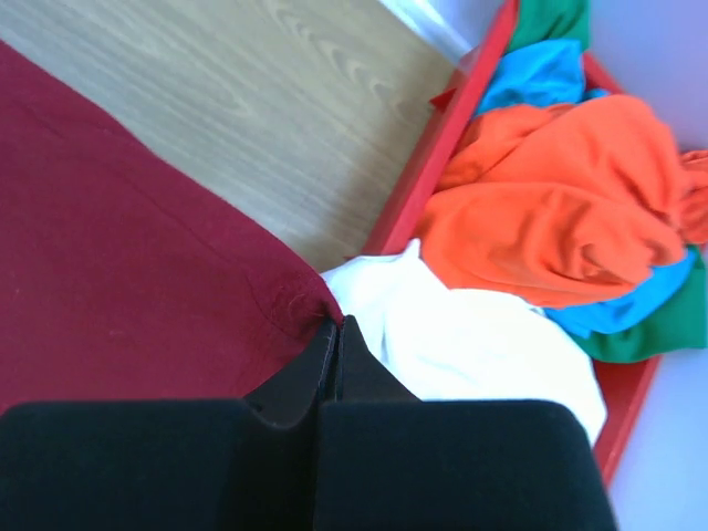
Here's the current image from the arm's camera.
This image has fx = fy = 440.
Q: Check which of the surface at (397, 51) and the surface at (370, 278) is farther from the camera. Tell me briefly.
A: The surface at (397, 51), I'd say.
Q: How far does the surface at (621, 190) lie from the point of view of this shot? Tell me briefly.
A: 288 millimetres.
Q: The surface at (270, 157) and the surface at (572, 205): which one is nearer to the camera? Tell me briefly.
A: The surface at (572, 205) is nearer the lens.
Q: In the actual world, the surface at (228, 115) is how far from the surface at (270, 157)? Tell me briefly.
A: 40 millimetres or so.
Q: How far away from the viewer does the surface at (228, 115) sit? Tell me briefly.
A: Maybe 302 millimetres.
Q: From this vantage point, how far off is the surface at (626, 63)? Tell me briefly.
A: I'd estimate 323 millimetres.
